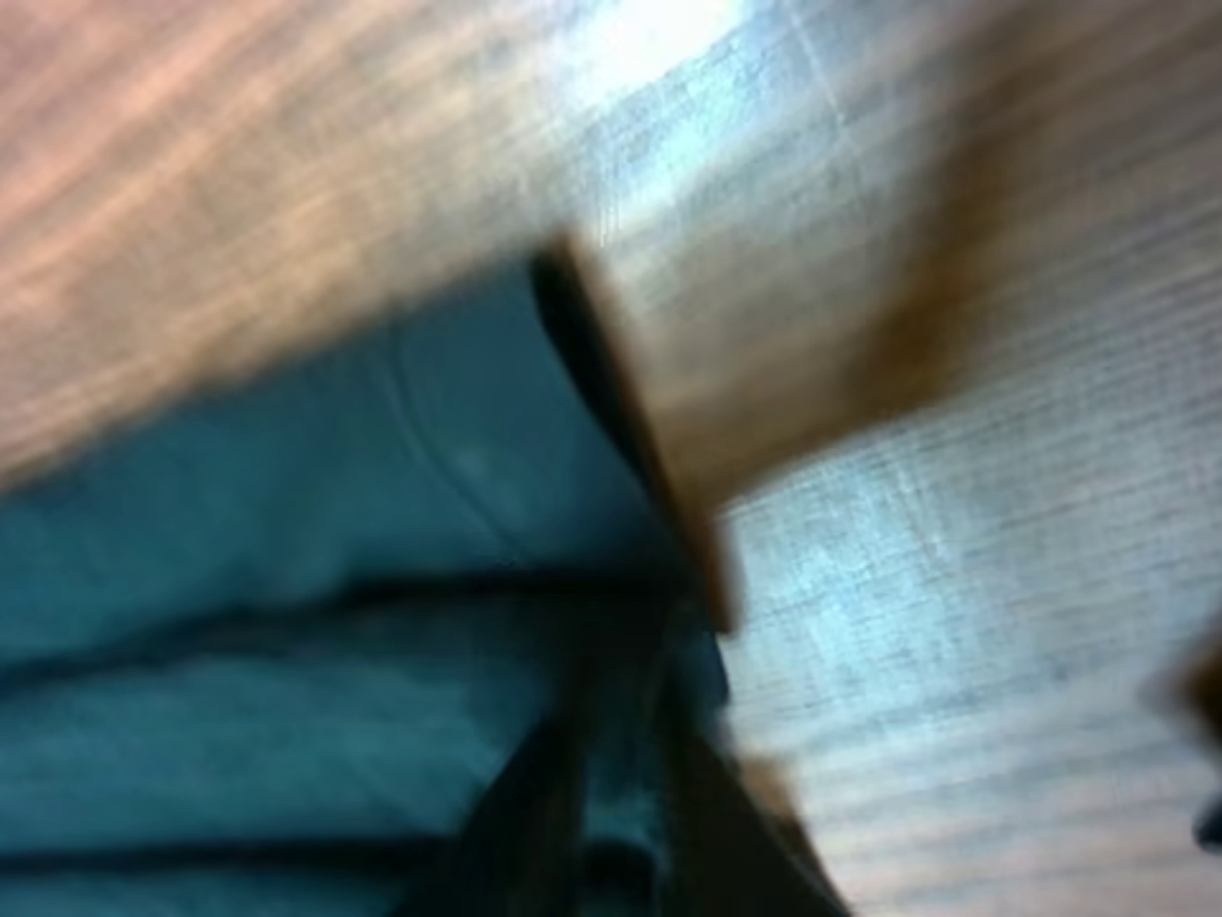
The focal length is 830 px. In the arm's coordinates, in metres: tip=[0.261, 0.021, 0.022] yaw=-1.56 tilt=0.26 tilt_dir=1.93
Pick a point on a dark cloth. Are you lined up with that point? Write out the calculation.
Dark cloth: at (189, 635)
Where the gripper would land: (661, 604)
Gap right in the image: about -0.086 m
Gap up in the image: about -0.025 m
Image right, in the arm's axes = (cos(yaw), sin(yaw)) = (cos(-1.56), sin(-1.56)) = (0.011, -1.000)
Image up, in the arm's axes = (-sin(yaw), cos(yaw)) = (1.000, 0.011)
Move = gap right * image right + gap up * image up = -0.086 * (0.011, -1.000) + (-0.025) * (1.000, 0.011) = (-0.026, 0.086) m
Target = tip + move = (0.261, 0.021) + (-0.026, 0.086) = (0.235, 0.107) m
Distance to move = sqrt((-0.026)^2 + 0.086^2) = 0.090 m
Lined up (within 0.02 m)? 0.090 >= 0.02, so no
